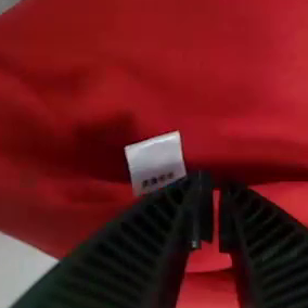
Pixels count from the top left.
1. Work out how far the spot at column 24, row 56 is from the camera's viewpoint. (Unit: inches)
6.2 inches
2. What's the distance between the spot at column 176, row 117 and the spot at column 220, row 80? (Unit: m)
0.018 metres
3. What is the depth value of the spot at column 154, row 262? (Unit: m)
0.100 metres
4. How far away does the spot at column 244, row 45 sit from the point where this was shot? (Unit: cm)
14.6 centimetres
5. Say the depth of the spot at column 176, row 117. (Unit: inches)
6.1 inches
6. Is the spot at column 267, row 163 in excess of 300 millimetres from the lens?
No
